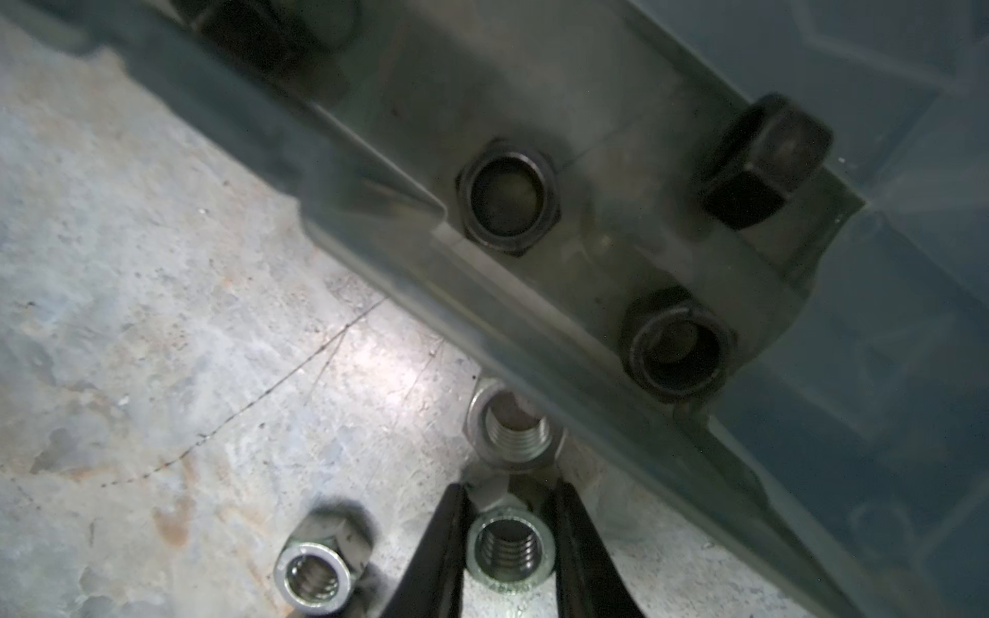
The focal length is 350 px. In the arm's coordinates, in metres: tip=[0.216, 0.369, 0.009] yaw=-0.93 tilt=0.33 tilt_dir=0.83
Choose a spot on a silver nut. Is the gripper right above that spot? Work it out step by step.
Silver nut: at (516, 439)
Where the gripper would land: (503, 503)
Gap right in the image ~ 0.004 m
Gap up in the image ~ 0.019 m
Image right, in the arm's axes = (cos(yaw), sin(yaw)) = (cos(-0.93), sin(-0.93)) = (0.598, -0.802)
Image up, in the arm's axes = (-sin(yaw), cos(yaw)) = (0.802, 0.598)
Move = gap right * image right + gap up * image up = 0.004 * (0.598, -0.802) + 0.019 * (0.802, 0.598) = (0.018, 0.008) m
New position = tip + move = (0.216, 0.369) + (0.018, 0.008) = (0.234, 0.377) m
Length of the move = sqrt(0.018**2 + 0.008**2) = 0.01970 m
Lined up (within 0.02 m)? 0.01970 < 0.02, so yes
